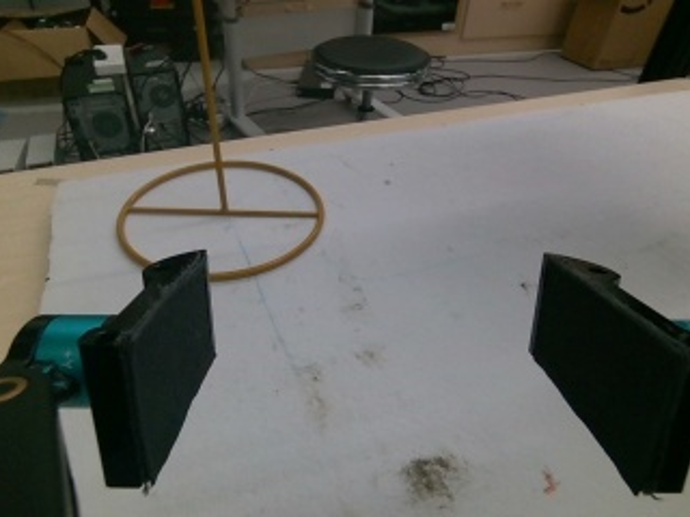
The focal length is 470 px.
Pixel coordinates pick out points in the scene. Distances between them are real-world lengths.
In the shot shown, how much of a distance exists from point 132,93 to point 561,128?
1390mm

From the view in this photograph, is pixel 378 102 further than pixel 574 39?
No

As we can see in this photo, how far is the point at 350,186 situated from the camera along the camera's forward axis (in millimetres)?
416

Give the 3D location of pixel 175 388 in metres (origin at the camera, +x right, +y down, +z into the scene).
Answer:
(-0.030, 0.023, 0.080)

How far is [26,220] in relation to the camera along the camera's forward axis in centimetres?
38.3

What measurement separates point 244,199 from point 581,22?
3142 mm

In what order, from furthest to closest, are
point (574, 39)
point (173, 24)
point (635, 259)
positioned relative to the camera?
point (574, 39), point (173, 24), point (635, 259)

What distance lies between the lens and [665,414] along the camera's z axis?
0.07 metres

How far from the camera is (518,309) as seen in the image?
30.8 centimetres

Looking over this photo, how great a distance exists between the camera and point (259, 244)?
1.133 ft

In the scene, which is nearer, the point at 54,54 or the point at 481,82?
the point at 54,54

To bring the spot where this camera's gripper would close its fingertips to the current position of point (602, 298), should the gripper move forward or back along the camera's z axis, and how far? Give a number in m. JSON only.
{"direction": "back", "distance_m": 0.031}

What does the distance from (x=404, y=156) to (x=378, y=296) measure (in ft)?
0.66

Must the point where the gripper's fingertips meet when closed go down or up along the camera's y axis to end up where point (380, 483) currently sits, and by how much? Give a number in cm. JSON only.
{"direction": "down", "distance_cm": 9.6}

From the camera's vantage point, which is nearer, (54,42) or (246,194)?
(246,194)

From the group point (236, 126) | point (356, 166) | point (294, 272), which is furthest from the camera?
point (236, 126)

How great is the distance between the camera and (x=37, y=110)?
2.06 metres

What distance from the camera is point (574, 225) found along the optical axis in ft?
1.26

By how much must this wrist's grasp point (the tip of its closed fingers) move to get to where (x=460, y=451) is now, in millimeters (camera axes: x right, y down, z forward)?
(51, 87, 116)

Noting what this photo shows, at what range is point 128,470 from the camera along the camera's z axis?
6.9 cm

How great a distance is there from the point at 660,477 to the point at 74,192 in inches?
16.97

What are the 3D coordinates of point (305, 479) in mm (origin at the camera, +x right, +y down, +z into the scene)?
(-19, 102, 214)

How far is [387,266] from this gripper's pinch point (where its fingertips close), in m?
0.22

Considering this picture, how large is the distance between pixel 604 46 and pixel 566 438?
3.11m

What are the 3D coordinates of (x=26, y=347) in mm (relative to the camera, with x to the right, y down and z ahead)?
(-52, 15, 74)

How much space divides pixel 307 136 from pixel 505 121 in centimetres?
22.7

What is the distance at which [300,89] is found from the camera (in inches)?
92.83
